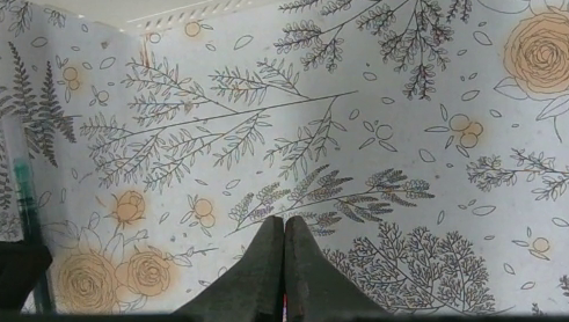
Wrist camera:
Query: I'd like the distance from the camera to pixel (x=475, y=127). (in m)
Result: Roughly 0.246m
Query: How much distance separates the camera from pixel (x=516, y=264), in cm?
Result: Roughly 24.7cm
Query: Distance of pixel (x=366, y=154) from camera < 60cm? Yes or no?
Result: Yes
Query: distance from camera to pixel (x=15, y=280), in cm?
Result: Roughly 26.4cm
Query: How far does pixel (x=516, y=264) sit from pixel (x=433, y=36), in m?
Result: Roughly 0.121m
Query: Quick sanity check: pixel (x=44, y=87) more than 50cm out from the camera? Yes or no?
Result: No
